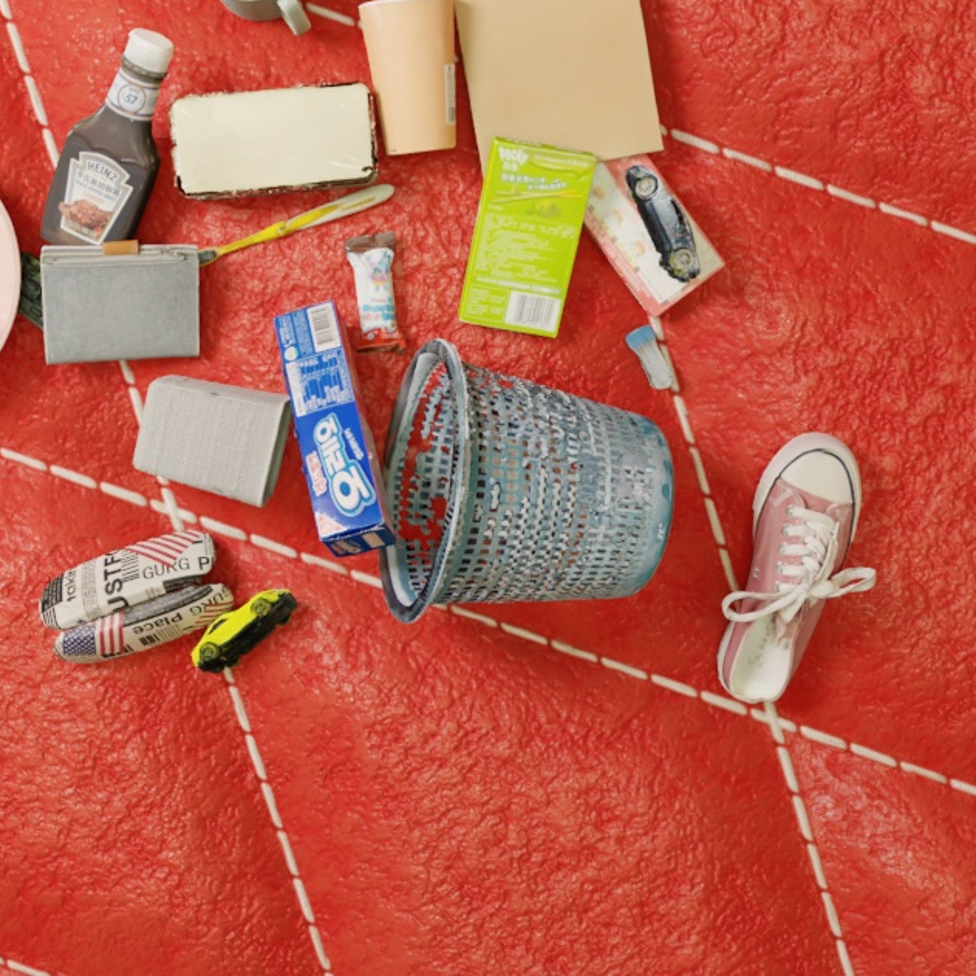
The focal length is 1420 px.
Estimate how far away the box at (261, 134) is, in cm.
117.0
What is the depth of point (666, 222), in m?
1.138
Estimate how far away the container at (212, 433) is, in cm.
119.5
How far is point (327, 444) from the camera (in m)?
1.129
